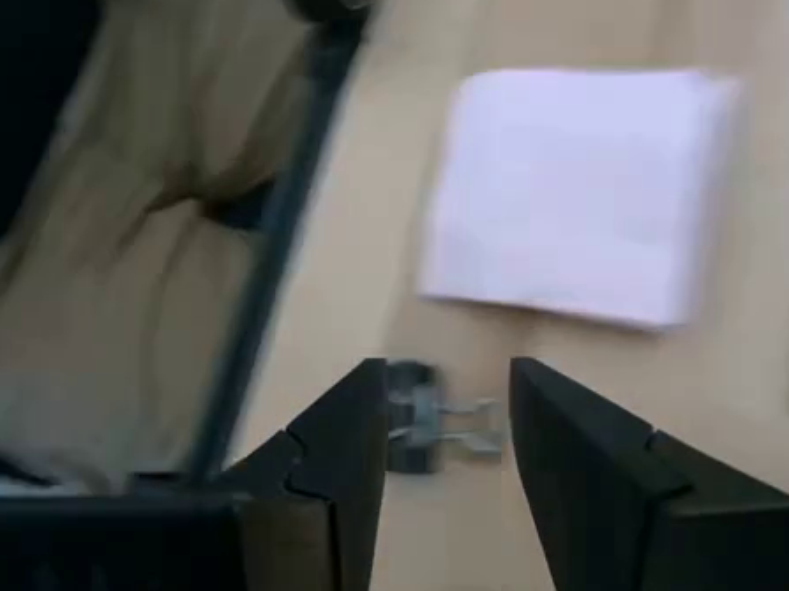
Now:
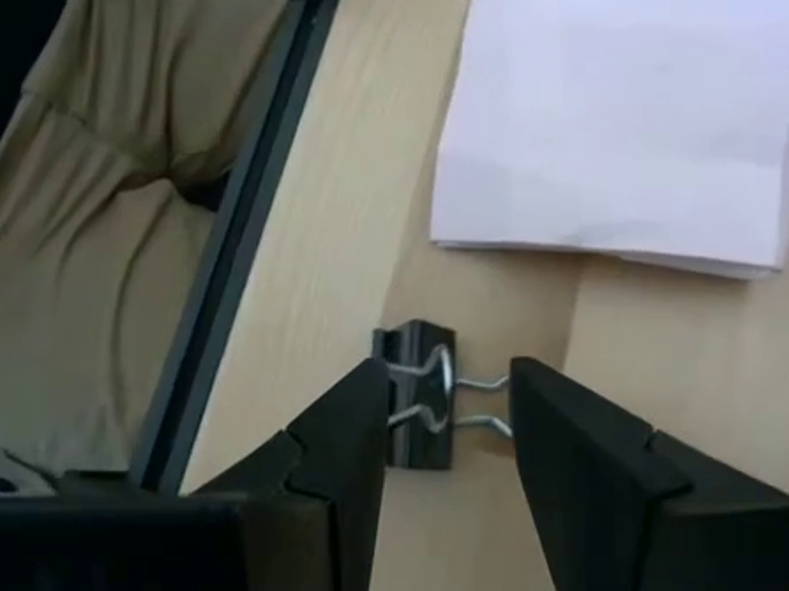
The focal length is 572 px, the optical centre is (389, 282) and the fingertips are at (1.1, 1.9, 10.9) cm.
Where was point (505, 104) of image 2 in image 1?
[479, 187]
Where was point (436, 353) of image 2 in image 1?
[423, 386]
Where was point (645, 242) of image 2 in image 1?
[579, 303]
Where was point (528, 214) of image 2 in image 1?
[494, 276]
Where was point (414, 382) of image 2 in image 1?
[407, 407]
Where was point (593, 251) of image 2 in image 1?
[541, 309]
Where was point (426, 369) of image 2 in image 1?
[416, 396]
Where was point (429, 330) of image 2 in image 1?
[417, 367]
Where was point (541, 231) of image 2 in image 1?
[502, 290]
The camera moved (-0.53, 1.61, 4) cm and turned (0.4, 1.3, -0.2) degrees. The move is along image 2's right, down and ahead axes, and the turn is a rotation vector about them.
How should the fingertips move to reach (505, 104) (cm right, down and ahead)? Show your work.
In image 1: (479, 187)
Lens distortion: small
With the camera's turn undone = (479, 187) rotated by (-0.4, -1.3, 0.2) degrees = (466, 192)
Disparity in y = 192 − 104 = 88 px
Pixels from centre = 192 − 282 = -90 px
Depth = (focal length × move down − pixels from centre × move ahead) / disparity = (572 × 1.61 − (-90) × 4) / 88 = (920.92 − (-360)) / 88 = 1280.92 / 88 = 14.6 cm
Right of the camera = (x − centre x) × depth / focal length = (505 − 389) × 14.6 / 572 = 3.0 cm
Down from the camera = (y − centre y) × depth / focal length = (104 − 282) × 14.6 / 572 = -4.5 cm
Offset = (right, down, depth) − fingertips = (3.0, -4.5, 14.6) − (1.1, 1.9, 10.9) = (1.9, -6.4, 3.7) cm
Between the fingers? no
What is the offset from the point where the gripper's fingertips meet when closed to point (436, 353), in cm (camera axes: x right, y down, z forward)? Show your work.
In image 1: (423, 386)
Lens distortion: small
With the camera's turn undone = (423, 386) rotated by (-0.4, -1.3, 0.2) degrees = (410, 390)
Disparity in y = 390 − 353 = 37 px
Pixels from centre = 390 − 282 = 108 px
Depth = (focal length × move down − pixels from centre × move ahead) / disparity = (572 × 1.61 − 108 × 4) / 37 = (920.92 − 432) / 37 = 488.92 / 37 = 13.2 cm
Right of the camera = (x − centre x) × depth / focal length = (436 − 389) × 13.2 / 572 = 1.1 cm
Down from the camera = (y − centre y) × depth / focal length = (353 − 282) × 13.2 / 572 = 1.6 cm
Offset = (right, down, depth) − fingertips = (1.1, 1.6, 13.2) − (1.1, 1.9, 10.9) = (0.0, -0.3, 2.3) cm
Between the fingers? no
